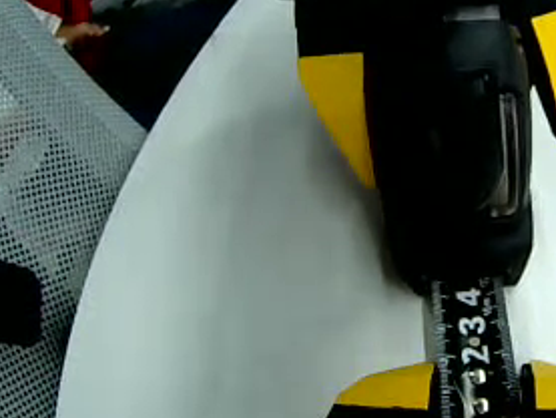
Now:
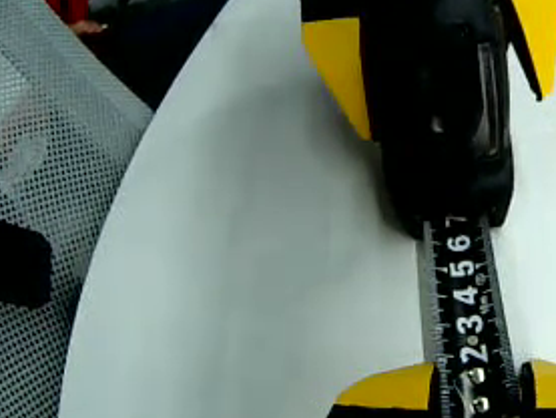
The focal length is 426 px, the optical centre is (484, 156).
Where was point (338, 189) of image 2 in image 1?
[339, 225]
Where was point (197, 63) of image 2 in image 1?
[196, 78]
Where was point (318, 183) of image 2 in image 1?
[318, 218]
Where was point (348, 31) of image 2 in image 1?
[350, 68]
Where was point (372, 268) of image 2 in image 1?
[375, 312]
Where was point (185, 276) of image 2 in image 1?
[181, 309]
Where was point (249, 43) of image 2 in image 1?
[250, 58]
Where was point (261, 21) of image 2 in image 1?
[262, 35]
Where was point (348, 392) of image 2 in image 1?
on the gripper
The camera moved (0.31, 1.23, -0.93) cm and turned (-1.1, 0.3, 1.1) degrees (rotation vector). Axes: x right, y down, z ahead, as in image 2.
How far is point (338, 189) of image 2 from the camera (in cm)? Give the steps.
Same point in image 1: (339, 225)
Lens distortion: too large to triangulate
Depth by eye ≈ 18.0 cm
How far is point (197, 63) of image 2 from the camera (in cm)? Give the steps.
Same point in image 1: (196, 78)
Lens distortion: too large to triangulate
Depth by eye ≈ 26.5 cm
